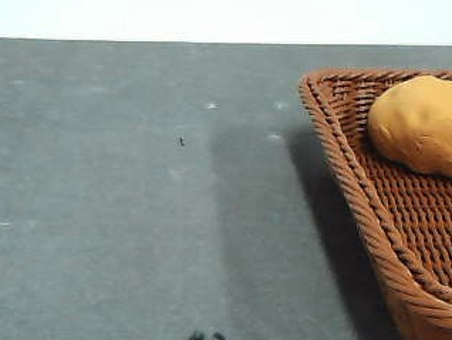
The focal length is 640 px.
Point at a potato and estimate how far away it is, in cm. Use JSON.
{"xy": [438, 125], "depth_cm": 41.2}
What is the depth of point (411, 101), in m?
0.425
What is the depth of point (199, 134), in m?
0.516
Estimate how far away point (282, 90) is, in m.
0.614
